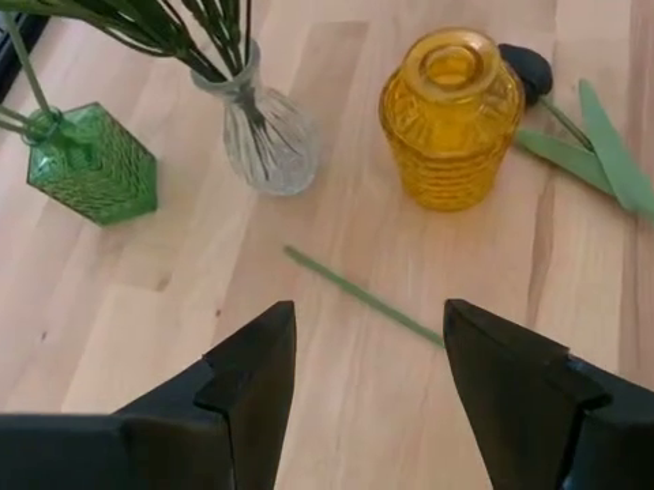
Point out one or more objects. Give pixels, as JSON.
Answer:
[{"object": "clear ribbed glass vase", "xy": [266, 134]}, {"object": "green faceted glass vase", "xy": [91, 162]}]

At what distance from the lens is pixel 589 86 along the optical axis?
269mm

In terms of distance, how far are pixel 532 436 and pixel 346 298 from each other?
0.210 meters

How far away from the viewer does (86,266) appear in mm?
329

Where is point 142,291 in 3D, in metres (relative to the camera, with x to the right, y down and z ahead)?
(-0.130, 0.033, 0.310)

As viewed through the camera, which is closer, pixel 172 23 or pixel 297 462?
pixel 172 23

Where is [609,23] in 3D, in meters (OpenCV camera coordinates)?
(0.200, -0.156, 0.310)

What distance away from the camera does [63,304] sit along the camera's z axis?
321 mm

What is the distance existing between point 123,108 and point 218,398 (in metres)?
0.388

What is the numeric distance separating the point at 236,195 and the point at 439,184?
0.150 m

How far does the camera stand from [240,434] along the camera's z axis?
0.066 metres

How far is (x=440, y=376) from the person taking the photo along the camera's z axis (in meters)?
0.247

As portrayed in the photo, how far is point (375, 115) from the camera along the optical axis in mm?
324

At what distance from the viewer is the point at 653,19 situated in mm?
303

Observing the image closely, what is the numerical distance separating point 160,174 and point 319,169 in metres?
0.129

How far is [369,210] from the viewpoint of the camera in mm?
296

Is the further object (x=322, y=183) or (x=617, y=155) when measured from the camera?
(x=322, y=183)

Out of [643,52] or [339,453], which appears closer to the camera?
[339,453]
